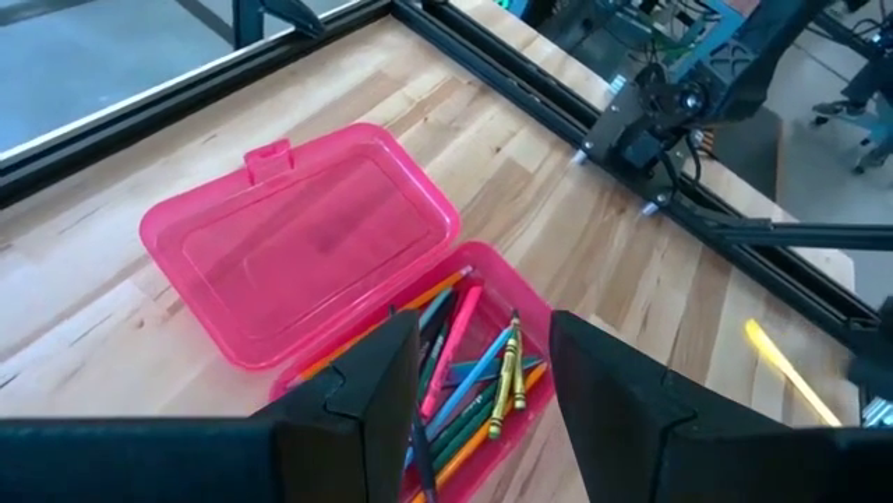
Projected onto the approach axis, the distance from the fingertips to the box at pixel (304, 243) comes to 26 cm.
Measured sideways from the fingers, the position of the box is 13 cm to the left.
The pink pencil lies roughly 29 cm from the fingertips.
